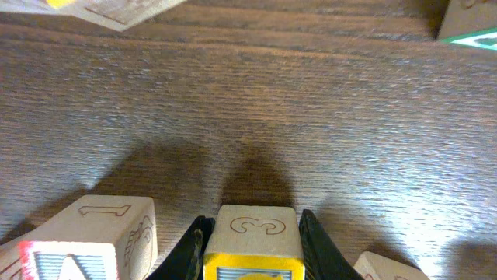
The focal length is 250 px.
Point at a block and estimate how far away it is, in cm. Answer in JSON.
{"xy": [254, 245], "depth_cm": 7.5}
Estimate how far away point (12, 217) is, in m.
0.11
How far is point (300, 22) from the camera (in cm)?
8.7
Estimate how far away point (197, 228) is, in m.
0.08
